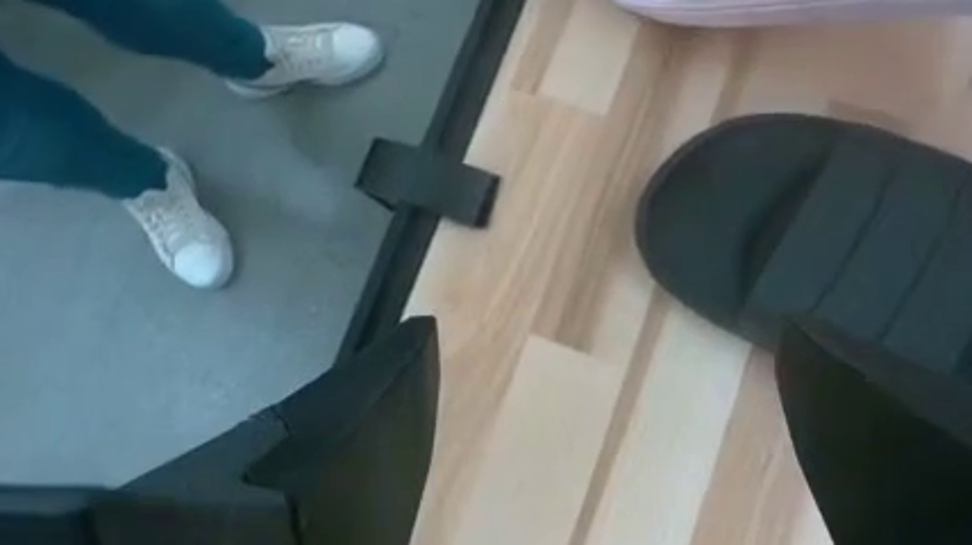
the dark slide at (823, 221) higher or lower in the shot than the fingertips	higher
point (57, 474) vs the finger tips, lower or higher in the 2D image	lower
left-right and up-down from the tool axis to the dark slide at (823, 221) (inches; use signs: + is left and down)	(-3.4, 1.5)
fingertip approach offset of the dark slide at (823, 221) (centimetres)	14.7
